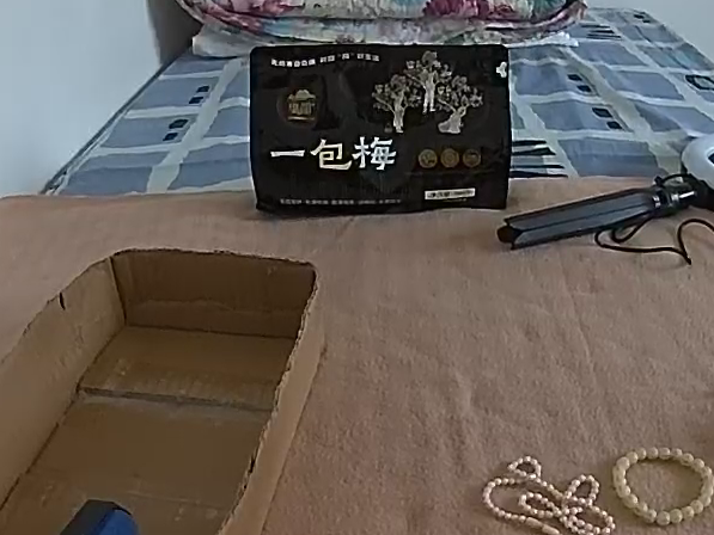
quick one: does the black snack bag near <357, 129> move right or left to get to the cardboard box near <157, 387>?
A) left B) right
A

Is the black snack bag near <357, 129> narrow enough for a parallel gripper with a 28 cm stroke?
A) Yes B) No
A

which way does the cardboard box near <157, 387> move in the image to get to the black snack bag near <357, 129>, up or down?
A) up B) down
A

